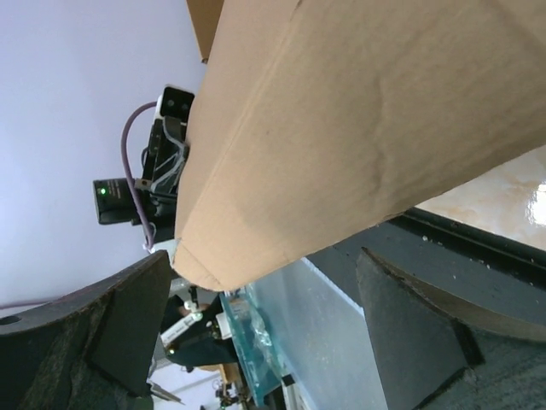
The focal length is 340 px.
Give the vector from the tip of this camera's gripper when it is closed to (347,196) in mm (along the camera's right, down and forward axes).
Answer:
(31, -24, -27)

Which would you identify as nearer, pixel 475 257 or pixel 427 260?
pixel 475 257

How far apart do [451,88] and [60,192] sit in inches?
34.26

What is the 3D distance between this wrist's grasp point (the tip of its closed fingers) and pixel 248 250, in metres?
0.06

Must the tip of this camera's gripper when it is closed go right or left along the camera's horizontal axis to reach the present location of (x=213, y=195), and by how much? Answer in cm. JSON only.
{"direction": "left", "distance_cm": 2.9}

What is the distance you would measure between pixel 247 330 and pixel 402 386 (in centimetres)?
96.0

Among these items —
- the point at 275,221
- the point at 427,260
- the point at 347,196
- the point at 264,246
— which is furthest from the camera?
the point at 427,260

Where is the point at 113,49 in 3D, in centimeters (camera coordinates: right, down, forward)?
(-35.2, -34.9, 72.9)

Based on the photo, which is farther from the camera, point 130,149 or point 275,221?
point 130,149

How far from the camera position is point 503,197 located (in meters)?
0.18

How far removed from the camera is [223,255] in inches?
9.18

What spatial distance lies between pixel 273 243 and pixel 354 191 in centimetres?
7.5

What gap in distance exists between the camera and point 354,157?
10.8 cm

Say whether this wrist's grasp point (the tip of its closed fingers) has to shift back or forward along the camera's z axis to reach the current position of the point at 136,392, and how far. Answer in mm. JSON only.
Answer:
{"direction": "back", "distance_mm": 46}

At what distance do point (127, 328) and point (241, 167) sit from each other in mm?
83

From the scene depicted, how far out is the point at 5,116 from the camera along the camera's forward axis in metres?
0.69

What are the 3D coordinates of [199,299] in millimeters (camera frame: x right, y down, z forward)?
(-323, 401, 1464)

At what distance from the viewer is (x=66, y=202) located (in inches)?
30.46

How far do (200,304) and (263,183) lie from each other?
1.43 meters

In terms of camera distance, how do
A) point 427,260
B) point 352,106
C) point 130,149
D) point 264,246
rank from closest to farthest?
point 352,106 < point 264,246 < point 427,260 < point 130,149

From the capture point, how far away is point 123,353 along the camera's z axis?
0.09 metres

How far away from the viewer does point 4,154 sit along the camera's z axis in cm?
70.7

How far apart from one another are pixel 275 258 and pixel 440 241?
0.407 ft

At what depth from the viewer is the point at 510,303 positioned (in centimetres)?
19.1

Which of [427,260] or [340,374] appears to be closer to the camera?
[427,260]

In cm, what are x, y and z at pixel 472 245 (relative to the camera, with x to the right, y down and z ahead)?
(12.7, 2.4, 21.0)

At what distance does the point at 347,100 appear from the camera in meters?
0.10
